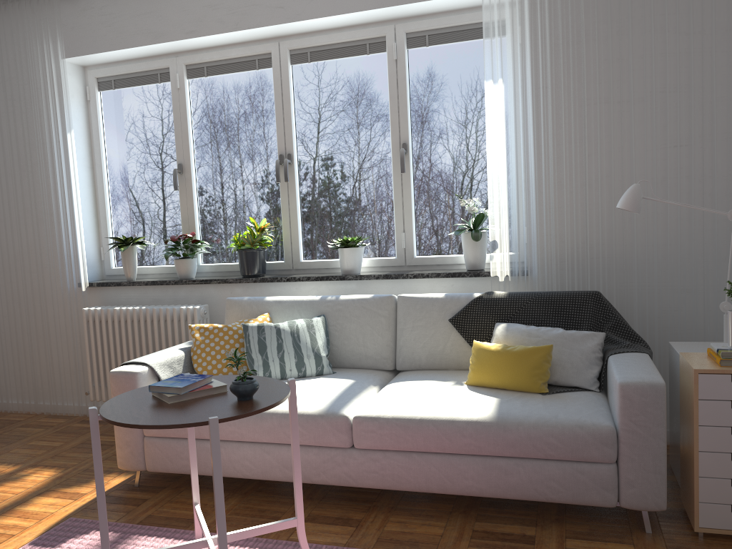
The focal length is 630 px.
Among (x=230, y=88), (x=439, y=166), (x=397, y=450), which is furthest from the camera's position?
(x=230, y=88)

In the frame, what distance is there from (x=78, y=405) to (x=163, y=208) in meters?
1.50

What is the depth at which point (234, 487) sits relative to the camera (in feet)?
10.0

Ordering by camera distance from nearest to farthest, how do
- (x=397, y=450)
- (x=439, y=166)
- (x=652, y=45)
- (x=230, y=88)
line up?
(x=397, y=450)
(x=652, y=45)
(x=439, y=166)
(x=230, y=88)

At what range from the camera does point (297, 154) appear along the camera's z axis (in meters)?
4.11

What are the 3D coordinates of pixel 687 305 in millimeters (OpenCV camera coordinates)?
(1624, 101, 3204)

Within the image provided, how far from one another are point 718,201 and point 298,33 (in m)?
2.60

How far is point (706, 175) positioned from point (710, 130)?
22cm

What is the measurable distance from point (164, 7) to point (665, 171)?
3.13 metres

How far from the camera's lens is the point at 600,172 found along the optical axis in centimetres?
329

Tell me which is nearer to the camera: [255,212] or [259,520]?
[259,520]

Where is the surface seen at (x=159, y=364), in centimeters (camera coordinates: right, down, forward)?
(-102, 39, 312)

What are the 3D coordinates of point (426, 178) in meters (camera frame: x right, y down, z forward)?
(0.37, -0.66, 3.87)

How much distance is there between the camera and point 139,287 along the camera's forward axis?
4.27 m

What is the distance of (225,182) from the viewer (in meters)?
4.28

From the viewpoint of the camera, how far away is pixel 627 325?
3005 mm

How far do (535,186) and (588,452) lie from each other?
5.04 ft

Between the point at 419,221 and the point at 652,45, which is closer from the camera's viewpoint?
the point at 652,45

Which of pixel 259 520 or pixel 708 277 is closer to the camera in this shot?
pixel 259 520

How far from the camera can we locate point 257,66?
13.5ft

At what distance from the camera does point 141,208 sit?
450 cm

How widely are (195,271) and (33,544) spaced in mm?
2040

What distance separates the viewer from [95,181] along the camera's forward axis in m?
4.55
